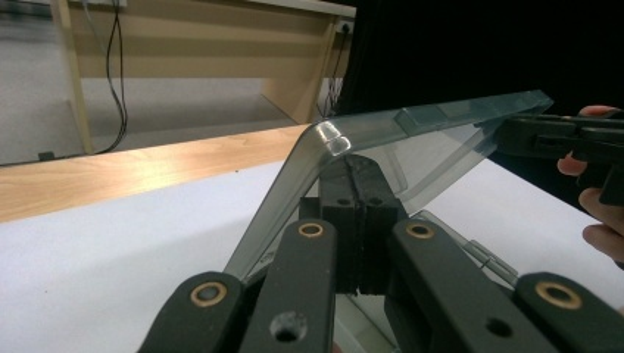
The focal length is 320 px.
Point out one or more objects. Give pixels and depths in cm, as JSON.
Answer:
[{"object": "lid", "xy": [346, 140], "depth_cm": 9.3}]

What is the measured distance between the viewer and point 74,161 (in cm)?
32.4

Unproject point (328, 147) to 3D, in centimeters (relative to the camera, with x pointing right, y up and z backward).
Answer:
(0.5, 0.8, -9.2)

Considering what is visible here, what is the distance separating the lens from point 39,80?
180.1 cm

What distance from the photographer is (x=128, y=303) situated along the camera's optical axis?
199 millimetres

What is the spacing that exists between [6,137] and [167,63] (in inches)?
29.77

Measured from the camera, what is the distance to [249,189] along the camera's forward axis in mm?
320

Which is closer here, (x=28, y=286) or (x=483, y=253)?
(x=28, y=286)

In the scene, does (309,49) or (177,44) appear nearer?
(177,44)

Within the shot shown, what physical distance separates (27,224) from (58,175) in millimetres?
89

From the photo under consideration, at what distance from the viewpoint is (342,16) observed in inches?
64.23

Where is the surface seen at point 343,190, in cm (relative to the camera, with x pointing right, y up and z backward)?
(0.8, -0.4, -8.5)

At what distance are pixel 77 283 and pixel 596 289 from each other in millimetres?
447

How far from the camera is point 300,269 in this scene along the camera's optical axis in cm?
5.9

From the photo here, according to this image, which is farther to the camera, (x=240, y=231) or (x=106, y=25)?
(x=106, y=25)

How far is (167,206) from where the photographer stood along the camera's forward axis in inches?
10.79

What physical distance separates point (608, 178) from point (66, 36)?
1.475 metres

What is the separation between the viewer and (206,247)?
249mm
